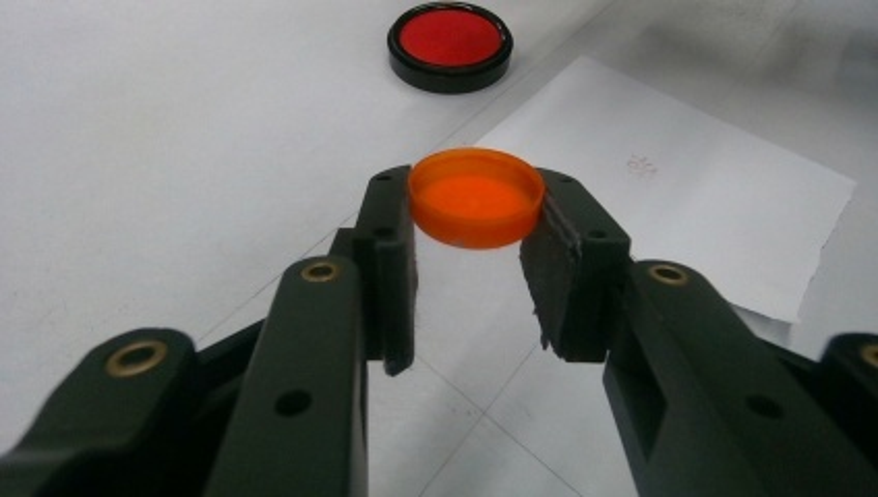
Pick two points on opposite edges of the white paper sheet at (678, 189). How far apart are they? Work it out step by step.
Physical size: about 14.5 cm
Edge pixels: (513, 113), (818, 253)
Size in pixels = sqrt((818 - 513)^2 + (253 - 113)^2) = 336 px
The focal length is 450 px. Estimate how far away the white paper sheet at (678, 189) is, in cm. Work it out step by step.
Distance from the camera = focal length * physical size / size in pixels = 450 * 14.5 / 336 = 19.4 cm
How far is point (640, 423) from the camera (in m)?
0.07
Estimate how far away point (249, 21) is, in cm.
26.9
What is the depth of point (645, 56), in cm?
25.8
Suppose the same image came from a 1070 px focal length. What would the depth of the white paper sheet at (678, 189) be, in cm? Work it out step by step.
Distance from the camera = focal length * physical size / size in pixels = 1070 * 14.5 / 336 = 46.2 cm
